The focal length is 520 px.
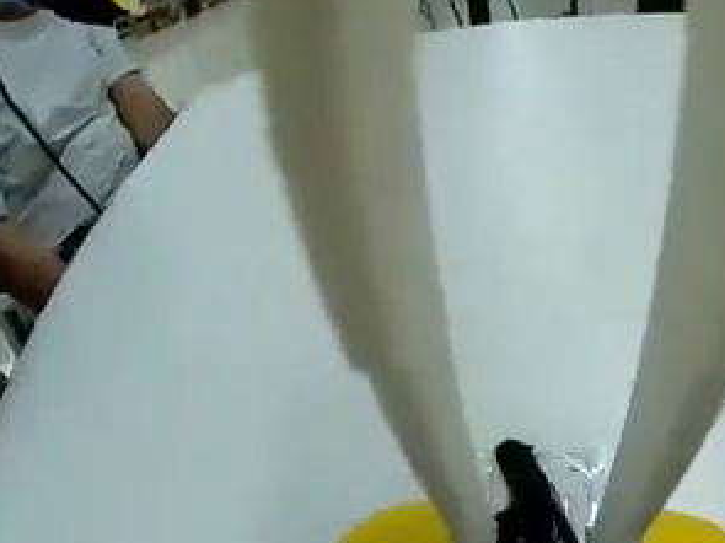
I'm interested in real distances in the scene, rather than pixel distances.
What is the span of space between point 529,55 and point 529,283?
0.28 metres

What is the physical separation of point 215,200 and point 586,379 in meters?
0.26

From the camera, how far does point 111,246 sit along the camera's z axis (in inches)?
13.17

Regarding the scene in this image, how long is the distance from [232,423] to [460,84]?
0.29 metres

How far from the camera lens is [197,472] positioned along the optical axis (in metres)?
0.18

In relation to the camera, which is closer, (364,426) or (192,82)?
(364,426)

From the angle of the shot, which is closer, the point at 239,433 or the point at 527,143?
the point at 239,433

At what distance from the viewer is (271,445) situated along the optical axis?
0.598 ft

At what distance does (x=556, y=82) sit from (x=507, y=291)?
0.21 meters

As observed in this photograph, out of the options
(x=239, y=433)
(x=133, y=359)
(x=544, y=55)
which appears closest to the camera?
(x=239, y=433)

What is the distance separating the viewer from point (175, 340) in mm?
241

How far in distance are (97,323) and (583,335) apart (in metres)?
0.26

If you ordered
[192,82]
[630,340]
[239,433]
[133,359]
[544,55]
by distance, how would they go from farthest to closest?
[192,82]
[544,55]
[133,359]
[239,433]
[630,340]

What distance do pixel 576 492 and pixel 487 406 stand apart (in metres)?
0.04

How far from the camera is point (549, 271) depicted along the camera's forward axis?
0.21 metres

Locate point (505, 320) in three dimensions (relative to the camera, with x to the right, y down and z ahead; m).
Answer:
(0.054, 0.019, 0.193)

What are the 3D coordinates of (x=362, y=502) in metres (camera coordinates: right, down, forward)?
(-0.004, 0.073, 0.156)

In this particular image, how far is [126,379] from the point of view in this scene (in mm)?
233

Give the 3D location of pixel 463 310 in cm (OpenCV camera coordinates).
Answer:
(4.0, 1.6, 20.4)

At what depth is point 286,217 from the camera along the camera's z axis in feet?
0.95

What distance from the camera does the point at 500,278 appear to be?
21.0 centimetres

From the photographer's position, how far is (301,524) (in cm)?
15.6

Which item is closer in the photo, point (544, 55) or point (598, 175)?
point (598, 175)
